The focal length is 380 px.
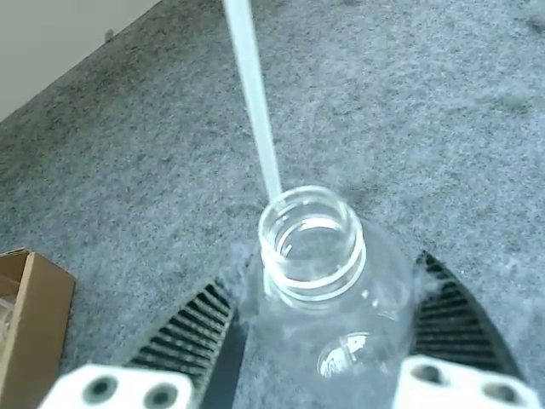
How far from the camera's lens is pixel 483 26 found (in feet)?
1.009

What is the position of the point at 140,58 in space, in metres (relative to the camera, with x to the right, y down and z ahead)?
(-0.136, -0.149, 0.397)

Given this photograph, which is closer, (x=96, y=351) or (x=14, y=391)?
(x=14, y=391)

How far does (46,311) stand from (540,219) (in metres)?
0.291

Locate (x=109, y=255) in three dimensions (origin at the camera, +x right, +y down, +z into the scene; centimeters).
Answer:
(-11.5, 3.7, 27.2)

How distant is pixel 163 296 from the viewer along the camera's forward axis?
24.5 centimetres

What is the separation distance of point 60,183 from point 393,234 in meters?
0.271

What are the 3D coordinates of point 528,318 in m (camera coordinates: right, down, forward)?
(0.127, 0.057, 0.190)

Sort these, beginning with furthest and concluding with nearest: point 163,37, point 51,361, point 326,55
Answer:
1. point 163,37
2. point 326,55
3. point 51,361

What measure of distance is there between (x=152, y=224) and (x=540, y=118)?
27.2 centimetres

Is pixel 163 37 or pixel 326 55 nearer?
pixel 326 55

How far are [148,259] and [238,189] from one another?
0.257 feet

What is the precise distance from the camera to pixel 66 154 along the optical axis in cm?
34.4

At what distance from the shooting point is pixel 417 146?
0.855ft

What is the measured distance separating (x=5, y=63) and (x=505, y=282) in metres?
0.458

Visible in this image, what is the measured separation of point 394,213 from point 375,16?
20.6 cm

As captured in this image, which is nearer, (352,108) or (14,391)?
(14,391)

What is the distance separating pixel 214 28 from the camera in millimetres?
396

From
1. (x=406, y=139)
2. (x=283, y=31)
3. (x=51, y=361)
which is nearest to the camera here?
(x=51, y=361)

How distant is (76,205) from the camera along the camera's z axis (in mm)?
307

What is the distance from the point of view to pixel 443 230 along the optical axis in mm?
225

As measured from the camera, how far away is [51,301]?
238mm

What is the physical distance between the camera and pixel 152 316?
0.783 feet
